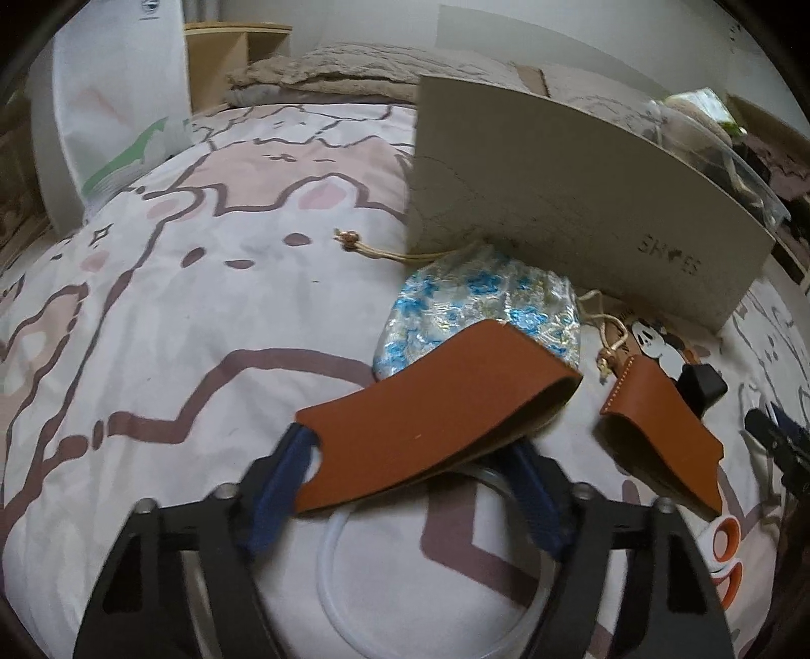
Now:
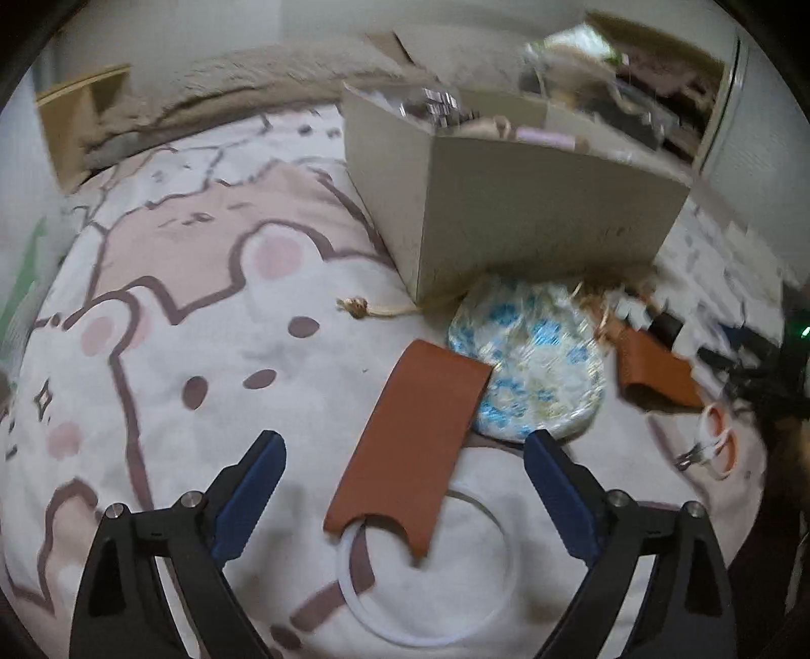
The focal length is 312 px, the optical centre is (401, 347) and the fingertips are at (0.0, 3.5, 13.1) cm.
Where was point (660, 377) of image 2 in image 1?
[668, 436]
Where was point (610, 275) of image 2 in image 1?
[652, 313]
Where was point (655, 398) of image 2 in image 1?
[650, 461]
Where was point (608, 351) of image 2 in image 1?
[606, 377]
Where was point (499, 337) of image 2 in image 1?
[464, 301]
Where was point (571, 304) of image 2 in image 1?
[571, 302]
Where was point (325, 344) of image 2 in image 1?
[301, 256]
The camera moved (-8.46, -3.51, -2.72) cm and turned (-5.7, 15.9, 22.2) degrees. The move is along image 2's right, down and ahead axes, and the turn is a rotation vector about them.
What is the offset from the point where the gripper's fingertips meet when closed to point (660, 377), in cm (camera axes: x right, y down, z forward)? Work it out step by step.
In image 1: (668, 436)
Lens distortion: too large to triangulate
Estimated depth ≈ 15.7 cm
Right of the camera ≈ 17.6 cm
Down from the camera ≈ 2.1 cm
Offset = (right, down, depth) - fingertips = (17.6, 2.1, 15.7) - (0.0, 3.5, 13.1) = (17.6, -1.4, 2.6) cm
Is that point where the fingertips would close? no
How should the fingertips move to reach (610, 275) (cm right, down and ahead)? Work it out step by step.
In image 1: (652, 313)
Lens distortion: large, but it has little effect on this depth
Corrected for the turn = (652, 313) rotated by (5.7, -15.9, -22.2) degrees = (508, 223)
Shift in x = 508 - 610 = -102 px
Pixels from centre = 508 - 401 = 107 px
Depth = (focal length * move right - pixels from centre * move ahead) / shift = (312 * (-8.46) - 107 * (-2.72)) / (-102) = (-2639.52 - (-291.04)) / (-102) = -2348.48 / (-102) = 23.0 cm
Right of the camera ≈ 18.8 cm
Down from the camera ≈ -6.5 cm
Offset = (right, down, depth) - fingertips = (18.8, -6.5, 23.0) - (0.0, 3.5, 13.1) = (18.8, -10.0, 9.9) cm
Is that point where the fingertips would close? no
